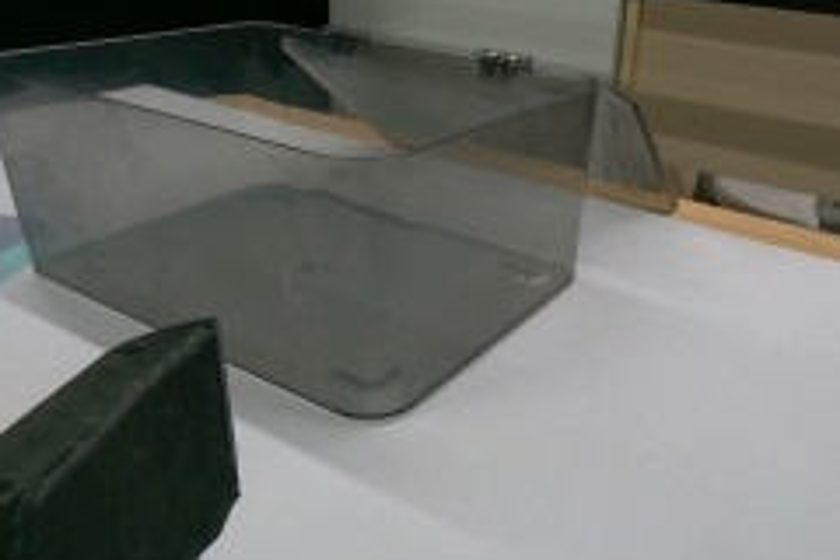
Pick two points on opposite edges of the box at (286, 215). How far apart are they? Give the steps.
True size: about 25.6 cm
Edges: (7, 177), (576, 255)
Size in the image = sqrt((576 - 7)^2 + (255 - 177)^2) = 574 px
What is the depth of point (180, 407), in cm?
7.9
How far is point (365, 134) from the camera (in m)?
0.44
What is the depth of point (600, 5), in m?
1.45
